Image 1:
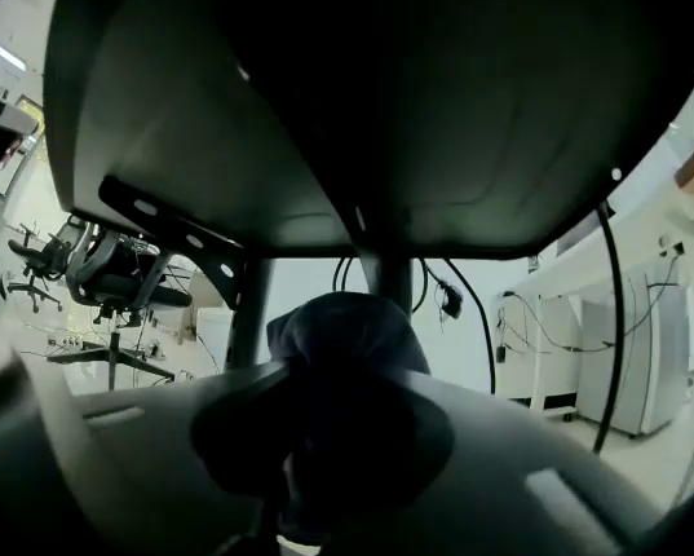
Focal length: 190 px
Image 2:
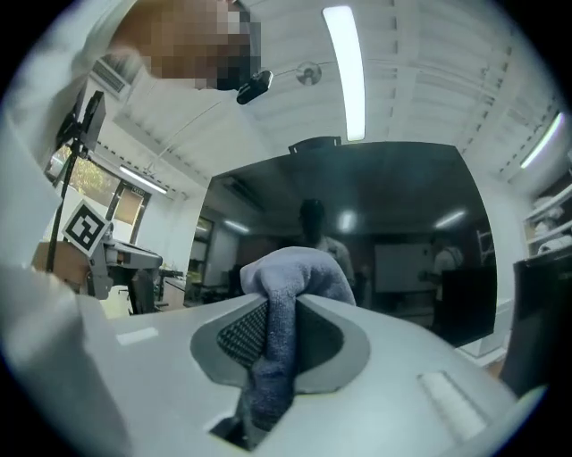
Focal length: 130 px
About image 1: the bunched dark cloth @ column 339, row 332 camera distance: 10 centimeters
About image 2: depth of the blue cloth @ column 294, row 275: 10 centimeters
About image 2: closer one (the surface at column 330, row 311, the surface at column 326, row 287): the surface at column 330, row 311
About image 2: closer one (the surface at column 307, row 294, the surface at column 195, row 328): the surface at column 195, row 328
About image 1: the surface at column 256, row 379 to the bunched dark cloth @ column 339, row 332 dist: 5 centimeters
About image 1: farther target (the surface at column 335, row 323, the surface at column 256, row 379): the surface at column 335, row 323
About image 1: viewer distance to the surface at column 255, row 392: 6 centimeters
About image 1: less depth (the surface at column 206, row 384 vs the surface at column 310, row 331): the surface at column 206, row 384
